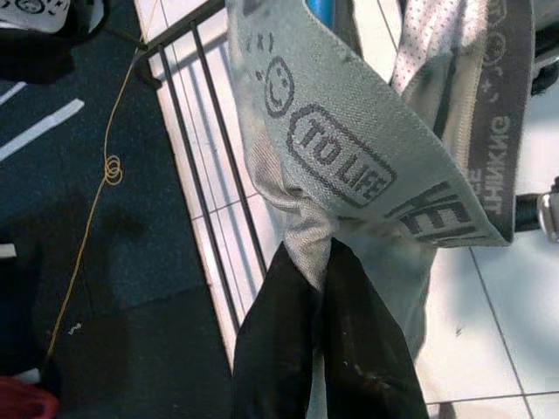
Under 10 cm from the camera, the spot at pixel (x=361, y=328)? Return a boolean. true
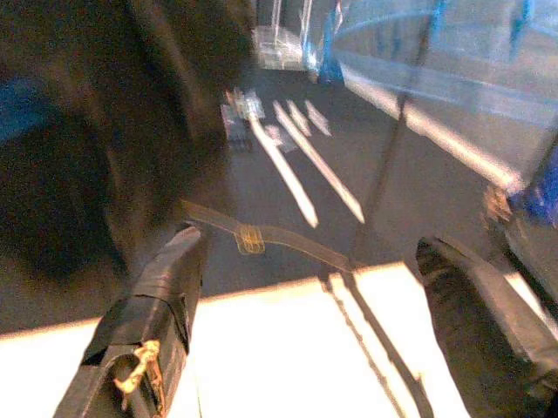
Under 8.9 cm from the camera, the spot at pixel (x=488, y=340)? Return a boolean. true
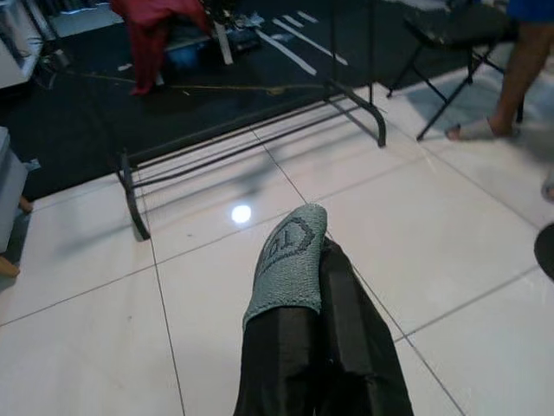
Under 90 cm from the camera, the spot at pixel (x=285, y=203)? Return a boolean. false
